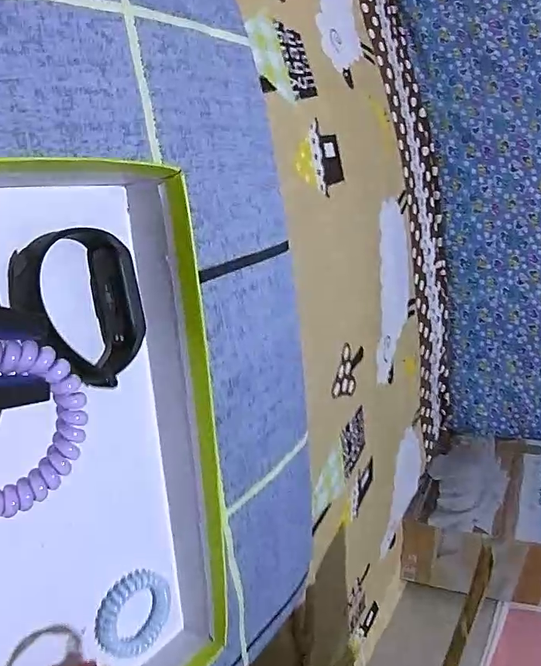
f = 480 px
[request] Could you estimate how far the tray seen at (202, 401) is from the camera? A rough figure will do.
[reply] about 23 centimetres
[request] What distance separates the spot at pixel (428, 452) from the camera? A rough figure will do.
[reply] about 134 centimetres
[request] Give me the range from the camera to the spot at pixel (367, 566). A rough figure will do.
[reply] about 94 centimetres
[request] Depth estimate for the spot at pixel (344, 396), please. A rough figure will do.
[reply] about 69 centimetres
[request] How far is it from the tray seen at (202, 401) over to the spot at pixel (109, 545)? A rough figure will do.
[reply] about 9 centimetres
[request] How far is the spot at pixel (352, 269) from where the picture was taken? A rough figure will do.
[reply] about 71 centimetres
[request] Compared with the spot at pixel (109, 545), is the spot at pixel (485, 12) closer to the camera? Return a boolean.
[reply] false
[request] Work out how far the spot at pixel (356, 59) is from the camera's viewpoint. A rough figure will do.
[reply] about 76 centimetres
